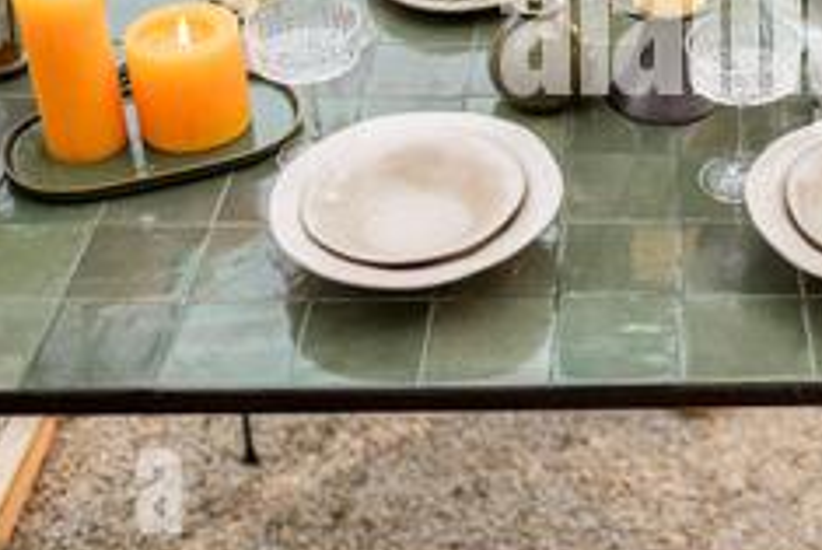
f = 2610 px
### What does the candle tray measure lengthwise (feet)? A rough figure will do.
1 foot.

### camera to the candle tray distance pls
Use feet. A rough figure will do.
8 feet.

